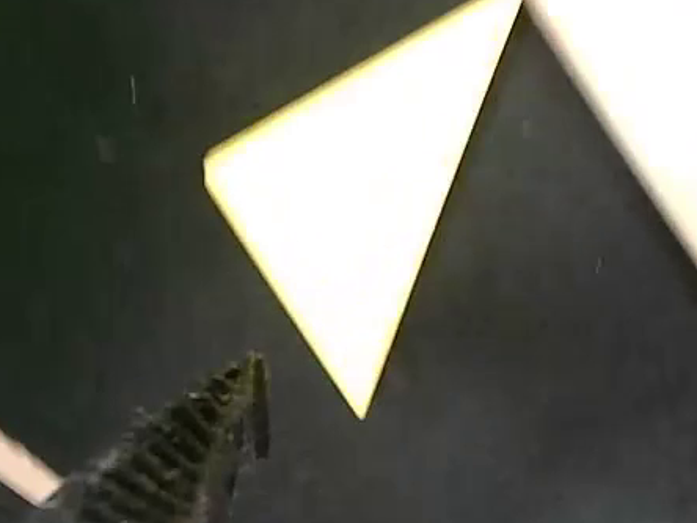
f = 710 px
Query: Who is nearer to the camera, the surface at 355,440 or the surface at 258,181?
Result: The surface at 258,181, I think.
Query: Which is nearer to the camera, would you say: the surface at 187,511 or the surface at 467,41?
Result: The surface at 187,511, by the look of it.
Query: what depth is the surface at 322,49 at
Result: I'd estimate 140mm.
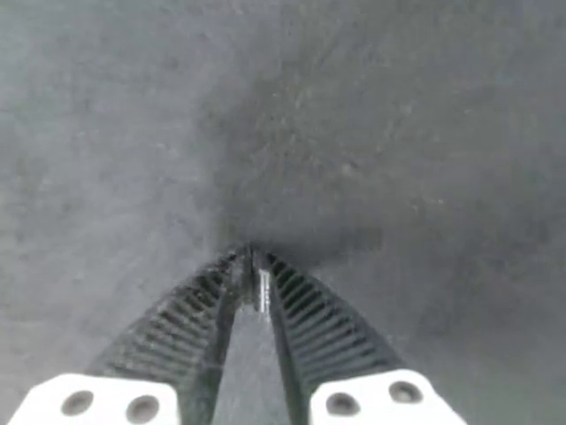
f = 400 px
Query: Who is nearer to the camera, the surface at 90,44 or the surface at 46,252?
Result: The surface at 90,44, I think.
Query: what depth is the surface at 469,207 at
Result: I'd estimate 111mm.
